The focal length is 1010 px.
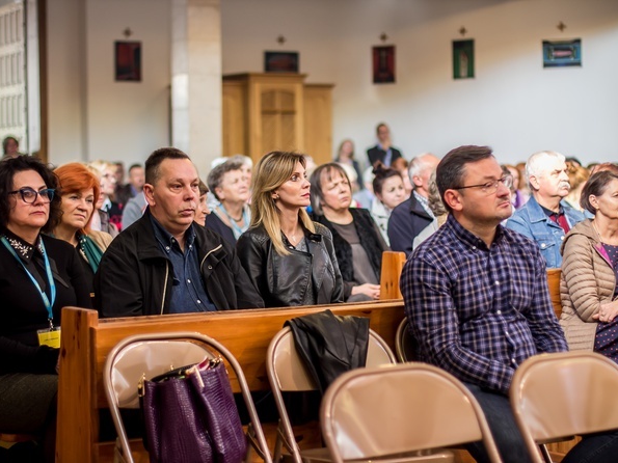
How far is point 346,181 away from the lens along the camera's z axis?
259 inches

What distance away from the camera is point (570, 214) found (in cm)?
668

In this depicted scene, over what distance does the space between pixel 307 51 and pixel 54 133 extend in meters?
4.71

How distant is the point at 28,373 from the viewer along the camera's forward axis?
4.18 meters

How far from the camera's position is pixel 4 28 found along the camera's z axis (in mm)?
16742

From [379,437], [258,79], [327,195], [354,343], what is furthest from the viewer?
[258,79]

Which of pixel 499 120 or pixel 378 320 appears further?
pixel 499 120

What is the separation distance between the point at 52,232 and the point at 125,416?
1588 millimetres

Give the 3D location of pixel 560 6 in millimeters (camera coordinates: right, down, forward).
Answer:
(4245, -3797, 17103)

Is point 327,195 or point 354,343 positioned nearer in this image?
point 354,343

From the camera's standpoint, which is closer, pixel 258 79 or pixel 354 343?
pixel 354 343

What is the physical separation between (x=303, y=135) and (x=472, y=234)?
13600mm

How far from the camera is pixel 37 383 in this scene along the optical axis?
406 cm

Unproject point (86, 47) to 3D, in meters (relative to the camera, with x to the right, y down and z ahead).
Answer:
(-3.70, -3.07, 16.88)

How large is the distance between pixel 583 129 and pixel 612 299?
12096mm

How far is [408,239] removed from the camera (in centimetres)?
696

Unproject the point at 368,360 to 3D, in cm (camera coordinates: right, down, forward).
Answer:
(23, 50, 395)

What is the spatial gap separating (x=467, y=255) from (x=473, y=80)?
14.1 m

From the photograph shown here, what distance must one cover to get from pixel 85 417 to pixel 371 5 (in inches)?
610

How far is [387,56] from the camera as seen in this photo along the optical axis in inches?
715

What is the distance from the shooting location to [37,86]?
53.8 ft

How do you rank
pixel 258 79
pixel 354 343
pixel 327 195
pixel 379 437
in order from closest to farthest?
1. pixel 379 437
2. pixel 354 343
3. pixel 327 195
4. pixel 258 79

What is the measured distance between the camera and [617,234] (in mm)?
5665
